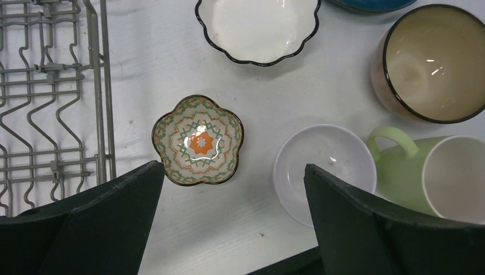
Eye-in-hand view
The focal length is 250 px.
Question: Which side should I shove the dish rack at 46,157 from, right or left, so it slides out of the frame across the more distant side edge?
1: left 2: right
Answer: 1

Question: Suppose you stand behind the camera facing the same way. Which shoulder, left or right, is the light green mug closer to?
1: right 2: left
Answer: 1

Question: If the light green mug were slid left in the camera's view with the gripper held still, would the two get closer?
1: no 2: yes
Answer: 2

